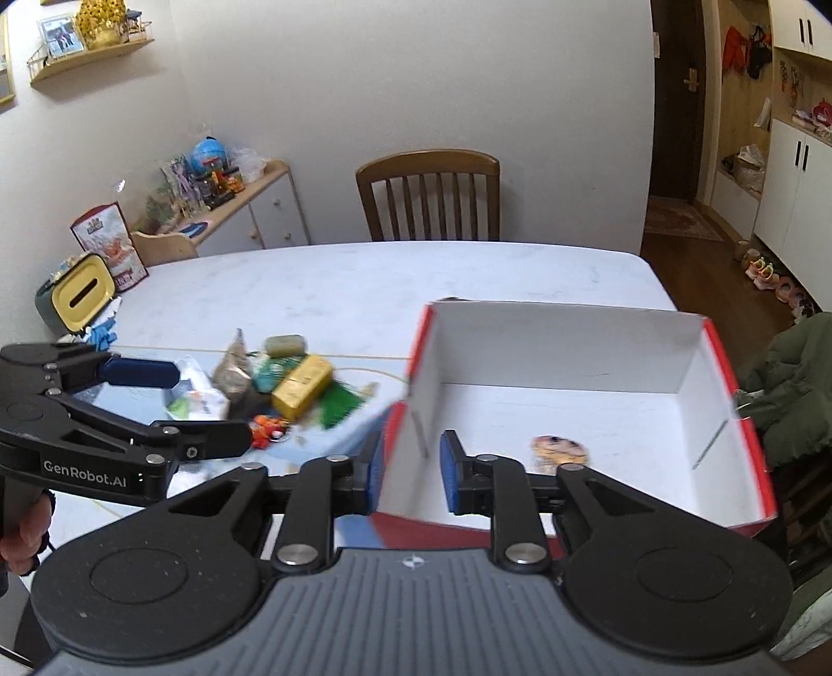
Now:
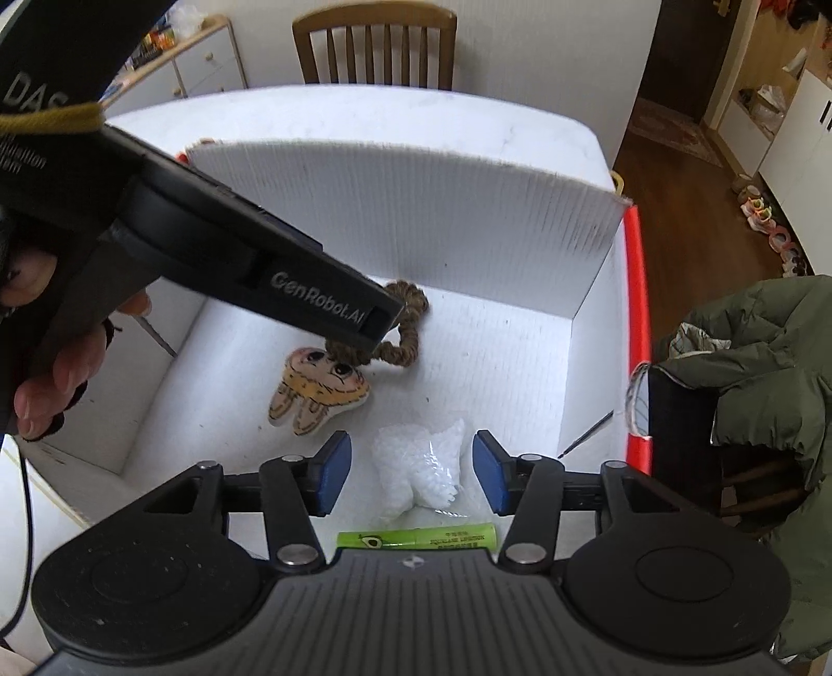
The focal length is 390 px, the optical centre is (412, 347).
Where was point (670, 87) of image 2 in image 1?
[662, 176]
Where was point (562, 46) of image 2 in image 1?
[582, 173]
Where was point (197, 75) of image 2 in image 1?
[268, 219]
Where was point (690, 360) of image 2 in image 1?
hidden
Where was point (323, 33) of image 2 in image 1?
[382, 182]
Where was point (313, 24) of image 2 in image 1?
[374, 175]
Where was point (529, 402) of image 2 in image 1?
[667, 444]
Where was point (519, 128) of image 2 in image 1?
[597, 269]
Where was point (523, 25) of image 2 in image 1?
[548, 159]
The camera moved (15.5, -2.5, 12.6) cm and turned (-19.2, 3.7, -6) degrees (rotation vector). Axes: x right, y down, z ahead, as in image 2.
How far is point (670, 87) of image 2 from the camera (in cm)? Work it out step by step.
Match in image 1: (662, 176)
Lens distortion: too large to triangulate
Estimated depth ≈ 172.7 cm
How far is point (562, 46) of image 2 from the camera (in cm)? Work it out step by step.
Match in image 1: (582, 173)
Lens distortion: too large to triangulate
Estimated depth ≈ 77.6 cm
